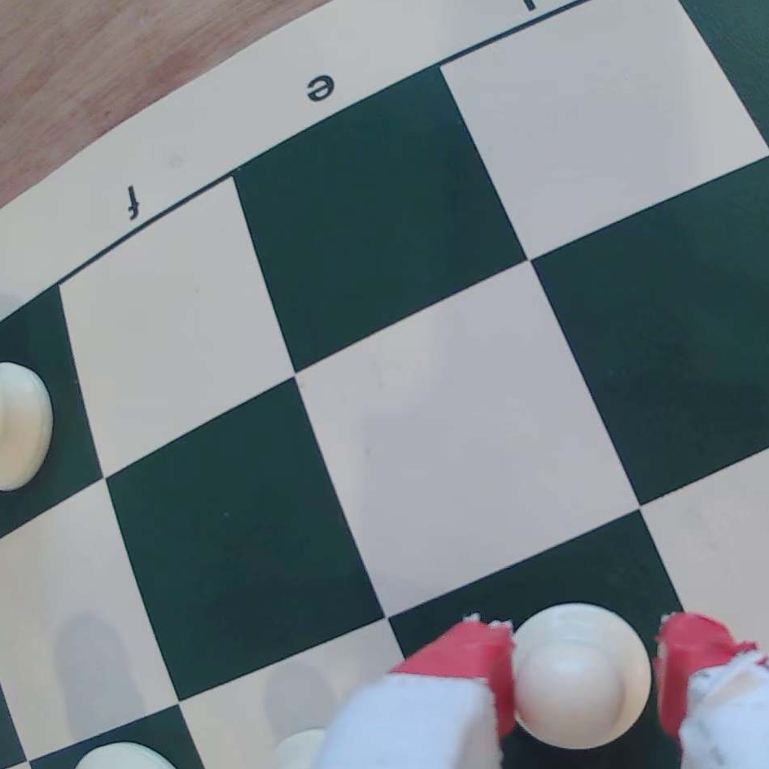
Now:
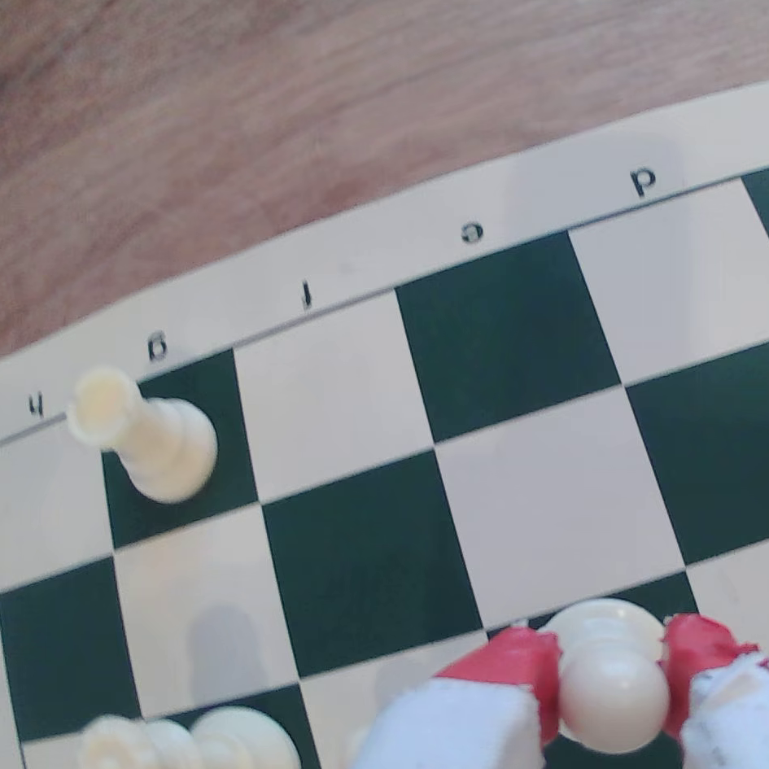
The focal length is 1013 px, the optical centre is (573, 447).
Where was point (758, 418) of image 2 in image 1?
[719, 287]
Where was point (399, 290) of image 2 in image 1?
[236, 174]
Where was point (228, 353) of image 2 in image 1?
[53, 292]
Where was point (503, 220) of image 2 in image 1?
[358, 66]
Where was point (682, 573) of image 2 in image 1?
[636, 514]
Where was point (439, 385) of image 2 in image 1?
[294, 294]
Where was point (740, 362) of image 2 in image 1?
[686, 212]
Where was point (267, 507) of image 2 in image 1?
[112, 481]
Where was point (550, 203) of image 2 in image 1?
[415, 34]
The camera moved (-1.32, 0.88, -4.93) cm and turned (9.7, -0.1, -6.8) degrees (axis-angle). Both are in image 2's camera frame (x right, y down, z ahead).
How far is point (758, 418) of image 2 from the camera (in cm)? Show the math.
In image 1: (719, 287)
Lens distortion: small
With the camera's turn undone = (719, 287) rotated by (-9.7, 0.1, 6.8) degrees = (727, 478)
Shift in y = 478 - 418 = 60 px
Pixels from centre = 478 - 447 = 31 px
Depth = (focal length * move down - pixels from centre * move ahead) / shift = (1013 * 0.88 - 31 * (-4.93)) / 60 = (891.44 - (-152.83)) / 60 = 1044.27 / 60 = 17.4 cm
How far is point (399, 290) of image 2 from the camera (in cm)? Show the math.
In image 1: (236, 174)
Lens distortion: too large to triangulate
Depth by eye ≈ 20.0 cm
